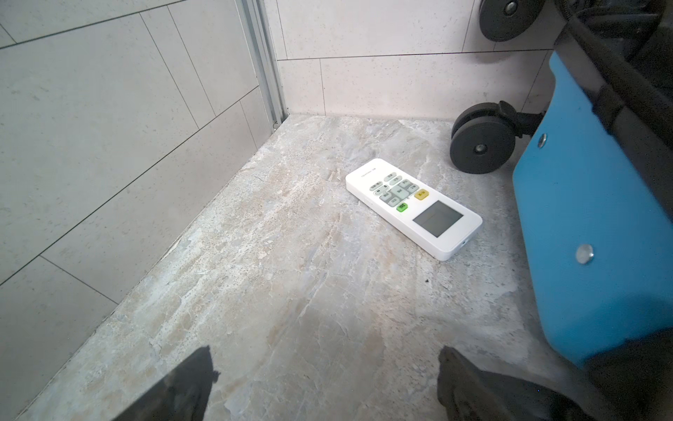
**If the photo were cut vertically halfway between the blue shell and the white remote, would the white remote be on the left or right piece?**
left

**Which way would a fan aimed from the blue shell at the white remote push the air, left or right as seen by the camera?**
left

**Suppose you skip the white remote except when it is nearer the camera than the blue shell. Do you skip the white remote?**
yes

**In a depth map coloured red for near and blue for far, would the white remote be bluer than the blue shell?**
yes

